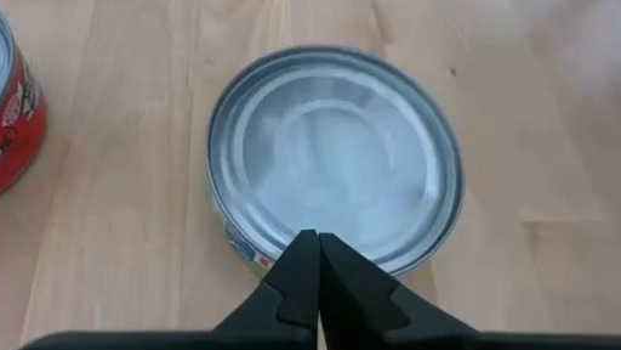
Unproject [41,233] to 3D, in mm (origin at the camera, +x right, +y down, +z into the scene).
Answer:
(-83, 18, 114)

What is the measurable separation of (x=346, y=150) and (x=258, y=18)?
86 mm

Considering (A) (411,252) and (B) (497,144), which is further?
(B) (497,144)

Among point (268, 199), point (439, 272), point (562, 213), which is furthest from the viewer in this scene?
point (562, 213)

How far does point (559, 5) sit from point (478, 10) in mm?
55

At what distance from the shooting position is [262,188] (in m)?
0.11

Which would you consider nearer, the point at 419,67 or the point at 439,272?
the point at 439,272

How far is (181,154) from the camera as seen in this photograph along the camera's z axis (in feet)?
0.45

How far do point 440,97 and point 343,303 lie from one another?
4.98 inches

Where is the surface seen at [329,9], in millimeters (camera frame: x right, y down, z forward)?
(8, -77, 185)

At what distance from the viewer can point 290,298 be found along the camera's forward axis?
67 mm

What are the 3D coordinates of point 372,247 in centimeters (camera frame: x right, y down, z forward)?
(1.7, 2.1, 11.2)

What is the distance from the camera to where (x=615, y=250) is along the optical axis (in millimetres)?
164

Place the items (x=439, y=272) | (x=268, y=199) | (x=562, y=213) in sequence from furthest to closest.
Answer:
(x=562, y=213) > (x=439, y=272) > (x=268, y=199)

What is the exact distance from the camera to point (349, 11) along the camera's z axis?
0.19m

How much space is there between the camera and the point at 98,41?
14.8 cm

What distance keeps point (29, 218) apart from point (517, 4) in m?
0.25

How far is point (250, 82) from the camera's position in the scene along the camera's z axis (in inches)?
4.82

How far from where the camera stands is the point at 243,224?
0.361 feet

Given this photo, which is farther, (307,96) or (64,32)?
(64,32)

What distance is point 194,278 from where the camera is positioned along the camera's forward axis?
117 millimetres

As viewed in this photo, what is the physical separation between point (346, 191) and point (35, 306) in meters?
0.10
